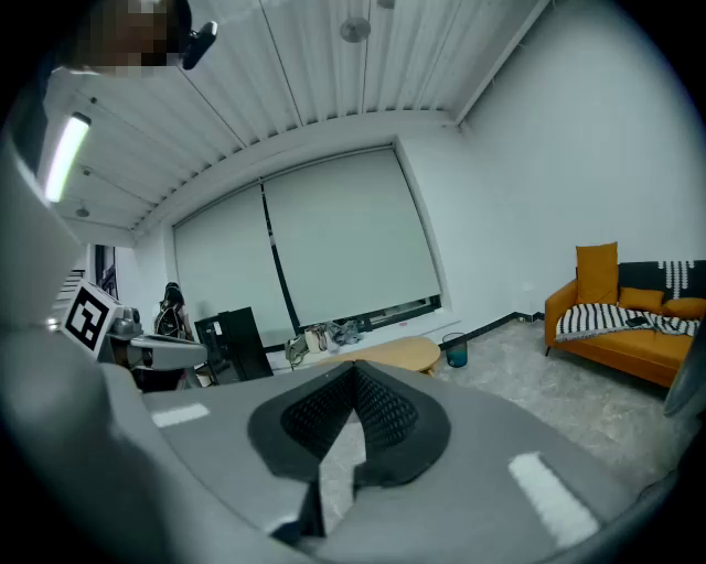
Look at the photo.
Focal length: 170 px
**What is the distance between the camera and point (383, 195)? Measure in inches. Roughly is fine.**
It's about 69 in away.

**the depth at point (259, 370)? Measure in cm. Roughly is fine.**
Point (259, 370) sits about 130 cm away.

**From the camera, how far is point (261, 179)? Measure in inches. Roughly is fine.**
69 in.

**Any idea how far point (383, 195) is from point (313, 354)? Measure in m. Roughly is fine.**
Somewhere around 1.90 m.

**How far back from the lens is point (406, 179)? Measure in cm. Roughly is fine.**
Maybe 173 cm.

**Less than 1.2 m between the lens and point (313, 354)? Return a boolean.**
False

